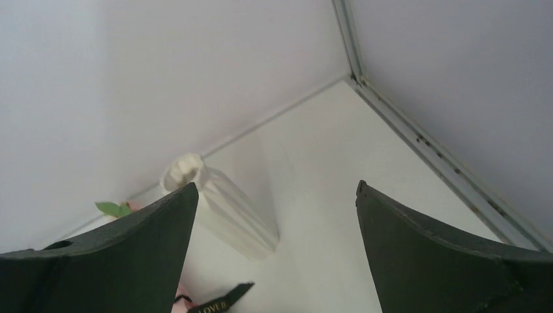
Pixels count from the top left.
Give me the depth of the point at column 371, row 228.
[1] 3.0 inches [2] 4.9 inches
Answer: [2]
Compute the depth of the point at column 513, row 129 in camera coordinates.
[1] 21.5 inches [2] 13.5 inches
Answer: [2]
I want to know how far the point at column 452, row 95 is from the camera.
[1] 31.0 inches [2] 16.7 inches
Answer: [2]
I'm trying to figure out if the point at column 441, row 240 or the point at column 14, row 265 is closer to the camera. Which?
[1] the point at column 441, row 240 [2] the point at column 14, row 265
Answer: [2]
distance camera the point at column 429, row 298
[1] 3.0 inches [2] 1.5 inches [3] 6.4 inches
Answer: [1]
